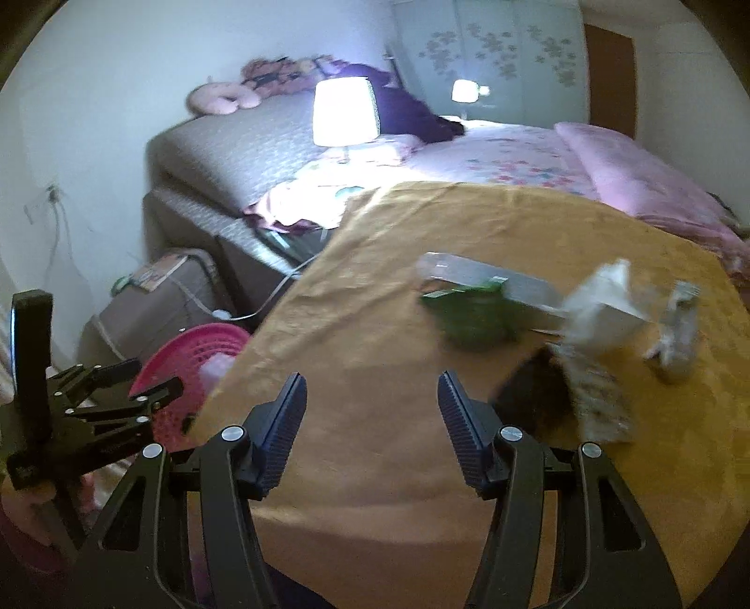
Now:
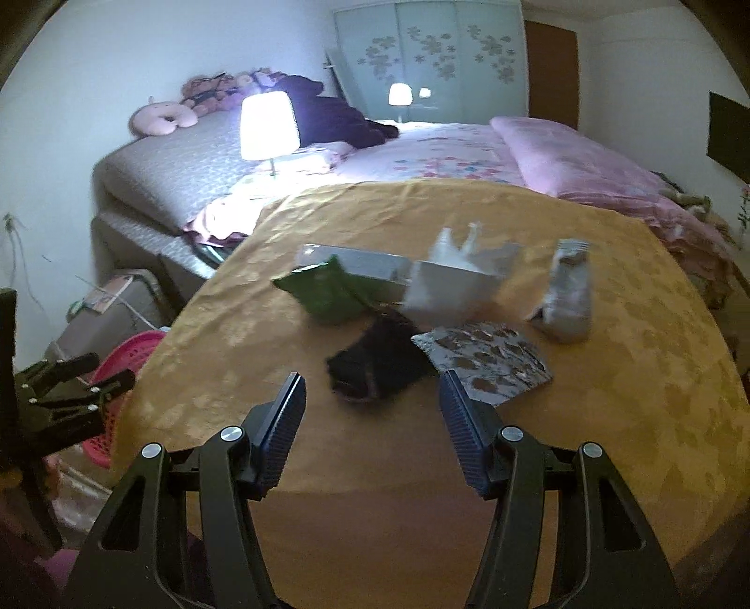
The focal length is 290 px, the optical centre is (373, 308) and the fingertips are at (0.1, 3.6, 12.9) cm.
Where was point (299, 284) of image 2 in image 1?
[454, 305]
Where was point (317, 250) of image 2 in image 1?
[452, 262]
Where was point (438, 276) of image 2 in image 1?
[608, 318]
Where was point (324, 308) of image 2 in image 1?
[472, 333]
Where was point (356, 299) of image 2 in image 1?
[504, 326]
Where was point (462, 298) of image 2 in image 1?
[613, 339]
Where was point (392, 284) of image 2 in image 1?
[541, 312]
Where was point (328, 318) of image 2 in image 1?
[471, 344]
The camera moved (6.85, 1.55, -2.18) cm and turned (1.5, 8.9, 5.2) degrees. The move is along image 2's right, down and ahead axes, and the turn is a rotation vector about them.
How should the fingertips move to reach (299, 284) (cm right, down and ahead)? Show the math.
Match in image 1: (454, 305)
Lens distortion: small
Corrected for the turn = (454, 305) rotated by (-1.5, -8.9, -5.2) degrees = (407, 307)
Disparity in x = 407 − 299 = 108 px
Pixels from centre = 407 − 373 = 34 px
Depth = (focal length × move right − pixels from centre × move ahead) / disparity = (290 × 6.85 − 34 × (-2.18)) / 108 = (1986.5 − (-74.12)) / 108 = 2060.62 / 108 = 19.1 cm
Right of the camera = (x − centre x) × depth / focal length = (299 − 373) × 19.1 / 290 = -4.9 cm
Down from the camera = (y − centre y) × depth / focal length = (284 − 308) × 19.1 / 290 = -1.6 cm
Offset = (right, down, depth) − fingertips = (-4.9, -1.6, 19.1) − (0.1, 3.6, 12.9) = (-5.0, -5.2, 6.2) cm
Between the fingers? no
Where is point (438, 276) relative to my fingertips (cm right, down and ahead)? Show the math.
Match in image 1: (608, 318)
Lens distortion: too large to triangulate
Depth by eye ≈ 15.4 cm
Right of the camera ≈ 3.6 cm
Down from the camera ≈ -1.8 cm
Offset = (right, down, depth) − fingertips = (3.6, -1.8, 15.4) − (0.1, 3.6, 12.9) = (3.5, -5.4, 2.5) cm
Between the fingers? no
